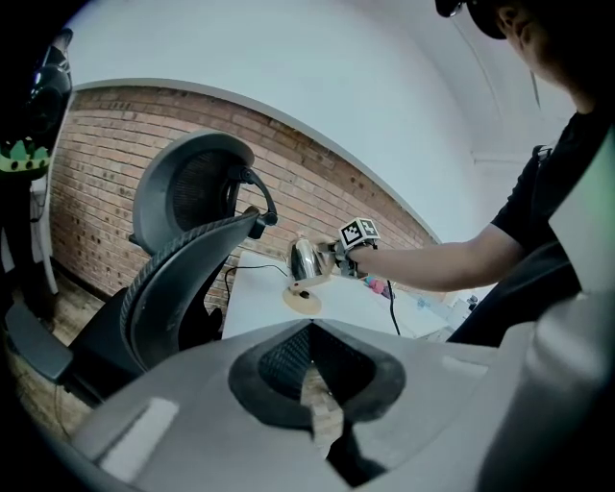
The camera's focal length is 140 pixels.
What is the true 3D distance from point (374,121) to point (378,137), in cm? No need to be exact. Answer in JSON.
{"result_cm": 10}

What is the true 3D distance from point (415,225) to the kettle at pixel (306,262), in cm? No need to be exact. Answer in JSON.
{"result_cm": 124}

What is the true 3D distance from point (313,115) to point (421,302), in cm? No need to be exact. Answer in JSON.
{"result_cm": 148}

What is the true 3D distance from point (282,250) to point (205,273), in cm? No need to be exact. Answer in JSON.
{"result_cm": 72}

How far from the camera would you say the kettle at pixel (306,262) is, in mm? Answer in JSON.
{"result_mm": 467}

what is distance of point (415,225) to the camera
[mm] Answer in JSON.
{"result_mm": 1174}

